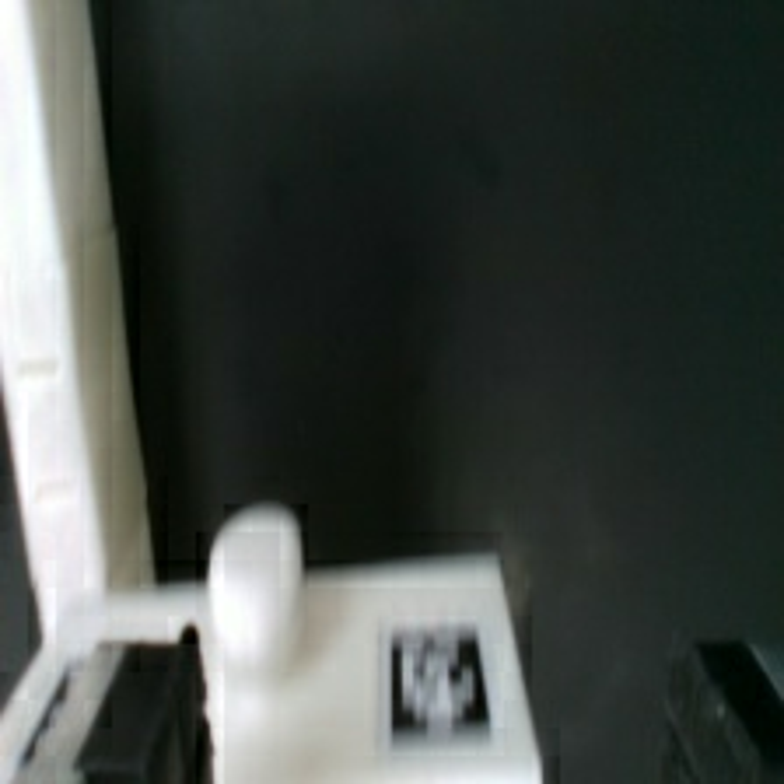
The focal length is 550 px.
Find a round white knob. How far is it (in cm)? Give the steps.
Location: (253, 582)
Edge pixels: (208, 588), (299, 588)
Size in the image = 299 - 208 = 91 px
Actual size ≈ 1.8 cm
Depth = focal length × actual size / size in the image = 550 × 1.8 / 91 = 10.9 cm
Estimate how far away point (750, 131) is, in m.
0.17
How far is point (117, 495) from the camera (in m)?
0.17
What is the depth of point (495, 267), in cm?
17.6
